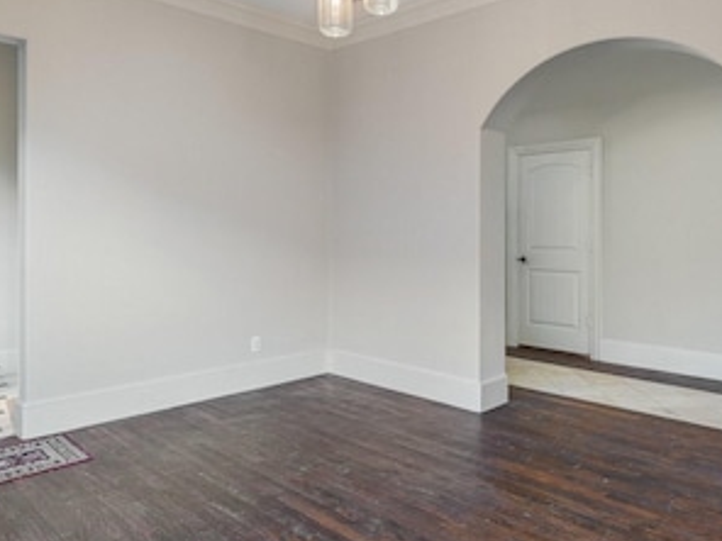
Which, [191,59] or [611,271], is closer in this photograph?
[191,59]

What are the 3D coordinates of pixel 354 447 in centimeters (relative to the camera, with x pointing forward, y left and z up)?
(365, 2, -101)

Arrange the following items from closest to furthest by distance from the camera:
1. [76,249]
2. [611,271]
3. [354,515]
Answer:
1. [354,515]
2. [76,249]
3. [611,271]

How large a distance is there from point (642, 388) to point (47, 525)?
4.14 metres

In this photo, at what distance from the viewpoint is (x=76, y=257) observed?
3.95 meters

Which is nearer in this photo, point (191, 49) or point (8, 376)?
point (191, 49)

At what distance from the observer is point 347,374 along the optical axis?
17.0 ft

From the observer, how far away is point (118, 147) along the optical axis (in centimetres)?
406

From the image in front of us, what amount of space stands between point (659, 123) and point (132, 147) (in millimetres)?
4407

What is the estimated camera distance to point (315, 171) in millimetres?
5183

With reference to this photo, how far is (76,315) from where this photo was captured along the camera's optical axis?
397cm

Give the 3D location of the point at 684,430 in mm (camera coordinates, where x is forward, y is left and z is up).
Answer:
(3843, -2063, -996)

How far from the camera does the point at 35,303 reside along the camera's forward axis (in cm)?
381

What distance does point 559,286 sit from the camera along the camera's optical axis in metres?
6.25

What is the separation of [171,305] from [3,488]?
5.03 ft

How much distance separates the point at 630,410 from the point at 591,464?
114 centimetres

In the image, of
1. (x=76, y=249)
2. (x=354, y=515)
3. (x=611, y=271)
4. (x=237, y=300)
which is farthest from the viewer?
(x=611, y=271)

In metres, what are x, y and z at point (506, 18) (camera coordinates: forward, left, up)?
(3.91, -0.97, 1.69)

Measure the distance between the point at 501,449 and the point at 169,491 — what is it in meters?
1.80

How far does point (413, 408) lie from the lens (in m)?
4.37

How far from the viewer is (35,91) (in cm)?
372

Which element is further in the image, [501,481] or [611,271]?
[611,271]

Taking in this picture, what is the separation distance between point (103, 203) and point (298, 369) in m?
2.02
